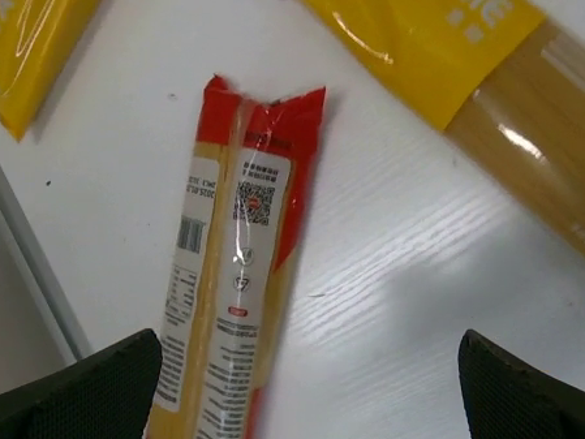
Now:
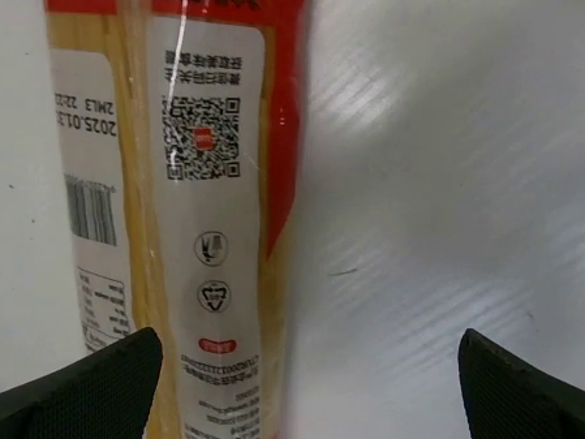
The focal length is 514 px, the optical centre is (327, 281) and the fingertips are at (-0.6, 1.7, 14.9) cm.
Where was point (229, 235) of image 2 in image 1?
[256, 252]
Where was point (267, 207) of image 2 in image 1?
[279, 245]
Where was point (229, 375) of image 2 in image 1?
[240, 330]
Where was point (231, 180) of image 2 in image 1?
[262, 226]
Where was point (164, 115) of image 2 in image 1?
[237, 189]
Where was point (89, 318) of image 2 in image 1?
[172, 295]
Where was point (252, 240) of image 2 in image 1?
[267, 258]
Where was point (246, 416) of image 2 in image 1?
[245, 361]
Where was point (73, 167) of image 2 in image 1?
[187, 212]
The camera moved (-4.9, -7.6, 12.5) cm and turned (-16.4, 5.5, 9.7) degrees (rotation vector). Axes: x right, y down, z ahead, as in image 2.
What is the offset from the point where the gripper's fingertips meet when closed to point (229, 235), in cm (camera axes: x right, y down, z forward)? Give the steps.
Same point in image 1: (256, 252)
Lens distortion: small
With the camera's turn undone = (256, 252) rotated by (16.4, -5.5, -9.7) degrees = (182, 114)
Parallax in y = 114 − 235 = -121 px
Pixels from centre = 114 − 281 = -167 px
Depth = (focal length × move down − pixels from centre × move ahead) / parallax = (514 × (-7.6) − (-167) × 12.5) / (-121) = (-3906.4 − (-2087.5)) / (-121) = -1818.9 / (-121) = 15.0 cm
Right of the camera = (x − centre x) × depth / focal length = (229 − 327) × 15.0 / 514 = -2.9 cm
Down from the camera = (y − centre y) × depth / focal length = (235 − 281) × 15.0 / 514 = -1.3 cm
Offset = (right, down, depth) − fingertips = (-2.9, -1.3, 15.0) − (-0.6, 1.7, 14.9) = (-2.3, -3.0, 0.1) cm
Between the fingers? no
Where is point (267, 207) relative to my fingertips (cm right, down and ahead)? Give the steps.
Same point in image 1: (279, 245)
Lens distortion: small
With the camera's turn undone = (279, 245) rotated by (16.4, -5.5, -9.7) degrees = (205, 103)
Parallax in y = 103 − 207 = -104 px
Pixels from centre = 103 − 281 = -178 px
Depth = (focal length × move down − pixels from centre × move ahead) / parallax = (514 × (-7.6) − (-178) × 12.5) / (-104) = (-3906.4 − (-2225)) / (-104) = -1681.4 / (-104) = 16.2 cm
Right of the camera = (x − centre x) × depth / focal length = (267 − 327) × 16.2 / 514 = -1.9 cm
Down from the camera = (y − centre y) × depth / focal length = (207 − 281) × 16.2 / 514 = -2.3 cm
Offset = (right, down, depth) − fingertips = (-1.9, -2.3, 16.2) − (-0.6, 1.7, 14.9) = (-1.3, -4.0, 1.3) cm
Between the fingers? no
